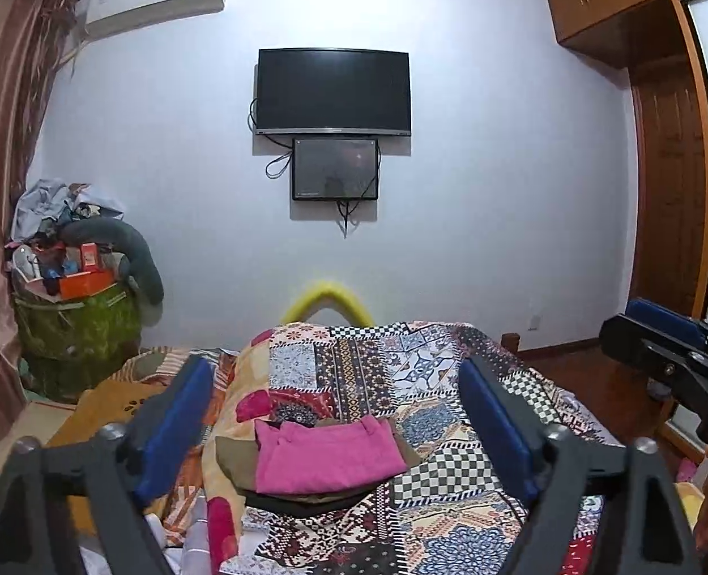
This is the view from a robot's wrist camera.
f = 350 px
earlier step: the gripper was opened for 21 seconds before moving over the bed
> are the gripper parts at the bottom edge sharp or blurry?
they're blurry
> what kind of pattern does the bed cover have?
it's a patchwork of different squares, including black and white checks and floral designs.
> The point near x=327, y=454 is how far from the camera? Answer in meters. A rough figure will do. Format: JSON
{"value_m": 0.6}
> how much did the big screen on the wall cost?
can't tell from the photo
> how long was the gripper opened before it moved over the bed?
21 seconds
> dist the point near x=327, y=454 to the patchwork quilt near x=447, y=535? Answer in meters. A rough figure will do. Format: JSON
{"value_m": 0.3}
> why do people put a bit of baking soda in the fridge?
to soak up bad smells
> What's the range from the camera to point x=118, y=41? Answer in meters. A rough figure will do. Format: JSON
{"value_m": 1.2}
